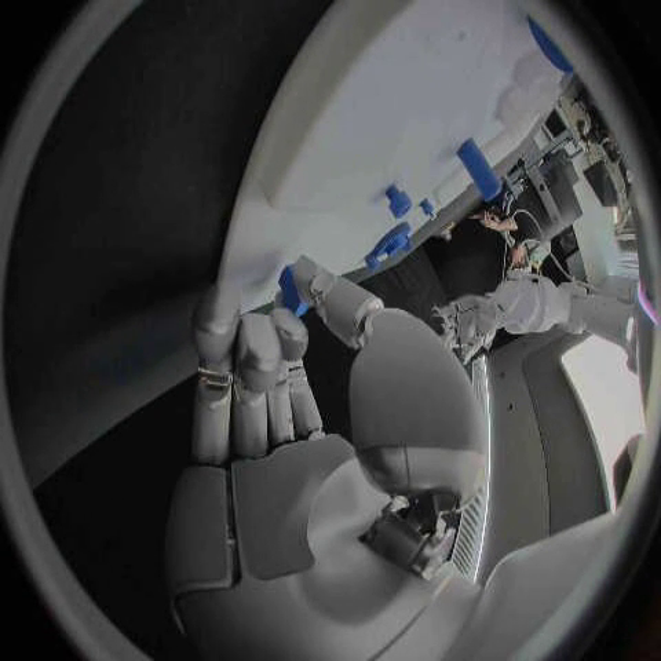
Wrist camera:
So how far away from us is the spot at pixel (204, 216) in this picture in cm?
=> 6.3
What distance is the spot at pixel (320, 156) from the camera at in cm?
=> 5.0
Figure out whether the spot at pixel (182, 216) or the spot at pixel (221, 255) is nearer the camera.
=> spot at pixel (182, 216)
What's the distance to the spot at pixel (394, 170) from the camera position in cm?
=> 8.0
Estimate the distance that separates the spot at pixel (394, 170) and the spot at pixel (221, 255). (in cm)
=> 10.1
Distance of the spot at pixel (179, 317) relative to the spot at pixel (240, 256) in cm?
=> 5.8
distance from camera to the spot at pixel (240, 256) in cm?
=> 9.4
